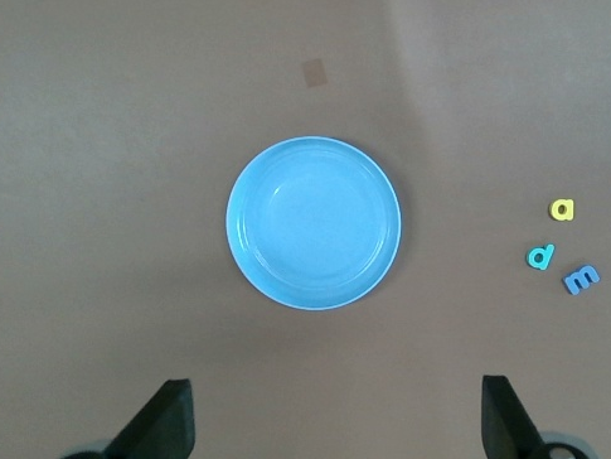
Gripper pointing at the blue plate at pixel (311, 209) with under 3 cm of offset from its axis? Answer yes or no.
No.
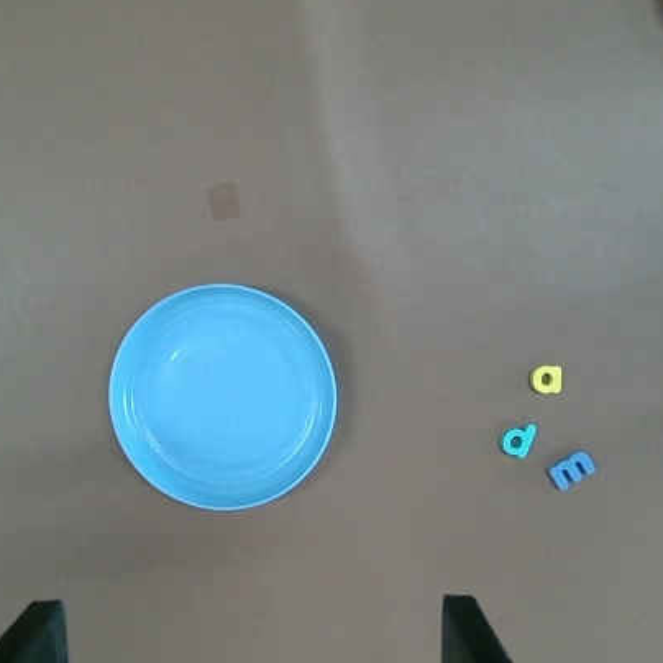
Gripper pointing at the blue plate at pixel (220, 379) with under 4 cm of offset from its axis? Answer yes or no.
No.
